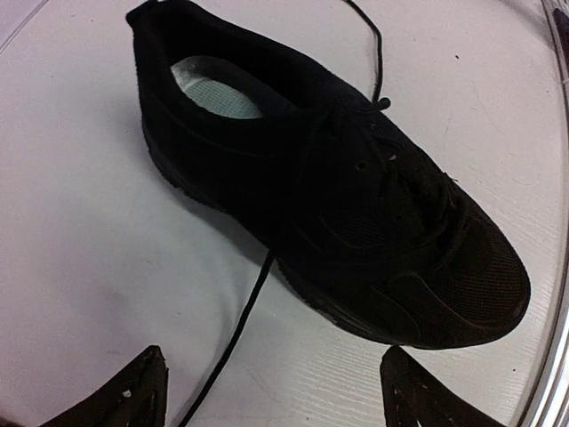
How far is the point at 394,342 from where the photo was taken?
162mm

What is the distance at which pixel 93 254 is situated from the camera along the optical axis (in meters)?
0.193

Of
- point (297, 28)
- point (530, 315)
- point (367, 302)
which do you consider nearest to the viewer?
point (367, 302)

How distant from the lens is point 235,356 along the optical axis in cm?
17.9

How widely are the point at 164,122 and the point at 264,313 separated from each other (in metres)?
0.129

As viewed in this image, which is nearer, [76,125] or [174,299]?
[174,299]

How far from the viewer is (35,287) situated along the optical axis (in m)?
0.184

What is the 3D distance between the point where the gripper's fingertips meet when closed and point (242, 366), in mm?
100

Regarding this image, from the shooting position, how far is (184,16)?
0.390ft

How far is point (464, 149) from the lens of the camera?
0.724 ft

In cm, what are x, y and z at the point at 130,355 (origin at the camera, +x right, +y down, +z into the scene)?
(-10.1, 10.2, 17.5)

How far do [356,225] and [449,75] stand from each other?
0.223 m

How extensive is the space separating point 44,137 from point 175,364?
0.227 m

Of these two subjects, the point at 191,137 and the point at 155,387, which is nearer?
the point at 155,387

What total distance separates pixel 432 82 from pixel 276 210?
0.693ft

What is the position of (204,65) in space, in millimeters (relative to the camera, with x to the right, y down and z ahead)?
(-43, -85, 163)

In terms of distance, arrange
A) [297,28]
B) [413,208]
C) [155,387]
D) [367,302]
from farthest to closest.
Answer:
1. [297,28]
2. [367,302]
3. [413,208]
4. [155,387]

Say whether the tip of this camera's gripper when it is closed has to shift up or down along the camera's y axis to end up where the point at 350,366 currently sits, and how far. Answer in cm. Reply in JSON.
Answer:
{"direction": "down", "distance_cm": 5.3}

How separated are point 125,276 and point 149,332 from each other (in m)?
0.042

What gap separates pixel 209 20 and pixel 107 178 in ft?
0.476

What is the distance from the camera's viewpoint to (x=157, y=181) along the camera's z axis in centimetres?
20.8

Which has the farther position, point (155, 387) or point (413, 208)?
point (413, 208)

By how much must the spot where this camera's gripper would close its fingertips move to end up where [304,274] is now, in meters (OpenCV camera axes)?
(0.014, -0.017, 0.061)

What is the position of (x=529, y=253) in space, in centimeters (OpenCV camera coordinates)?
(22.0, 3.9, 19.8)

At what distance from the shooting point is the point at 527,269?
195 mm

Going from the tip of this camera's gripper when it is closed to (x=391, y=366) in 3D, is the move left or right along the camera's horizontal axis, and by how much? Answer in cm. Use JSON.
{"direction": "right", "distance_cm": 3.7}

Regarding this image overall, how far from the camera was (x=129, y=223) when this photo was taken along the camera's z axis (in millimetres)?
199
